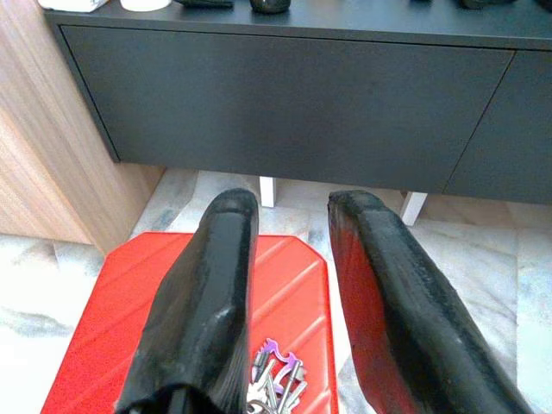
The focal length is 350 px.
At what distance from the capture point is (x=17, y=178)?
0.651 metres

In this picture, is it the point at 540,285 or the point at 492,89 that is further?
the point at 540,285

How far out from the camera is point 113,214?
0.864 m

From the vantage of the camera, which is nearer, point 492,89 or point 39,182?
point 492,89

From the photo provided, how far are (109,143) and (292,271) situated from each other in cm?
58.6

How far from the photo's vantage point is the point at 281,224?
97.8cm

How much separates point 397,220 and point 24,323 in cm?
98.4

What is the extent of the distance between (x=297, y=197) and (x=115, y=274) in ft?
2.308

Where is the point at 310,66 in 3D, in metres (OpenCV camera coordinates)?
(0.061, -0.232, 0.588)

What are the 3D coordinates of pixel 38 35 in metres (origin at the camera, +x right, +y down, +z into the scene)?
(-0.415, -0.295, 0.606)

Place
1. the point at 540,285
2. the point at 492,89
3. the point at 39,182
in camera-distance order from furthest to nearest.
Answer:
the point at 540,285 → the point at 39,182 → the point at 492,89

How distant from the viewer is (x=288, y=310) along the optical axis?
14.09 inches

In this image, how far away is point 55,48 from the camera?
2.088 feet

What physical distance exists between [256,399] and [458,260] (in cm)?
77.6

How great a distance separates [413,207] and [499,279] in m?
0.272

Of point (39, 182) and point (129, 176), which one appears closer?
point (39, 182)

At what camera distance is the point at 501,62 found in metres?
0.535

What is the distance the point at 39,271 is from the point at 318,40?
0.873m

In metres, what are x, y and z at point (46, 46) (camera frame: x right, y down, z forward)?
(-0.413, -0.284, 0.622)

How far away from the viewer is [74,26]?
0.587 m

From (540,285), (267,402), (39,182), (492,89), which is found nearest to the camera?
(267,402)

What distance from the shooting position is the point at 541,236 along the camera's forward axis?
93.2 cm

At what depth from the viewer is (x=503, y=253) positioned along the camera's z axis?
902 mm
